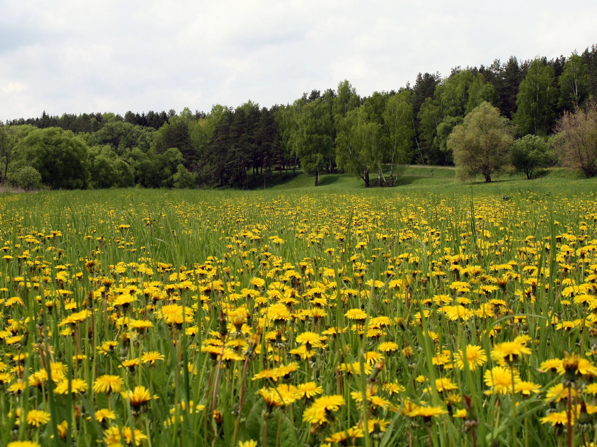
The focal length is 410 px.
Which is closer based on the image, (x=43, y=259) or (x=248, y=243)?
(x=43, y=259)

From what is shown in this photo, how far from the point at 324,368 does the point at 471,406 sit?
80 centimetres

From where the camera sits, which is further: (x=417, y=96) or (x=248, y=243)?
(x=417, y=96)

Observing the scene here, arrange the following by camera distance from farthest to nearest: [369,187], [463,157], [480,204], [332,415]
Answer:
[369,187]
[463,157]
[480,204]
[332,415]

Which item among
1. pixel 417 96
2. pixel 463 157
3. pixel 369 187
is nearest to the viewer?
pixel 463 157

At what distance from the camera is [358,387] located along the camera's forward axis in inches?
42.9

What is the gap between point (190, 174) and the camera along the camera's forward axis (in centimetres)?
6567

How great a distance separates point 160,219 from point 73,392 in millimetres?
4262

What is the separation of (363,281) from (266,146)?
6395 cm

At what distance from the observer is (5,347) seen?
1.83 meters

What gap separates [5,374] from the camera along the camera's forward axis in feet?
3.97

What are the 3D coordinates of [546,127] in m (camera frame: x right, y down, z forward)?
(38.06, -14.71, 62.02)

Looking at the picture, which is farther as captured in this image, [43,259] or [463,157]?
[463,157]

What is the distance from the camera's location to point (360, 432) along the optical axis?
0.85 meters

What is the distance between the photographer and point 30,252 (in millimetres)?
3305

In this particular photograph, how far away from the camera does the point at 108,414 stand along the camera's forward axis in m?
0.99

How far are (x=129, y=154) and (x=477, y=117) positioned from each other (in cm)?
5491

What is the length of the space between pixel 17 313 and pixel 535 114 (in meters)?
73.8

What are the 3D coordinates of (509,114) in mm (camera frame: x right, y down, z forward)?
(37505, -19498, 71898)

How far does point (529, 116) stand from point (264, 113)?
40.8m

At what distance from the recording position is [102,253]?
3.24 m

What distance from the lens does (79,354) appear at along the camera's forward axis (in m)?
1.33

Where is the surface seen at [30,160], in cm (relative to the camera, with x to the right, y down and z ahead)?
(-2999, -710, 4539)
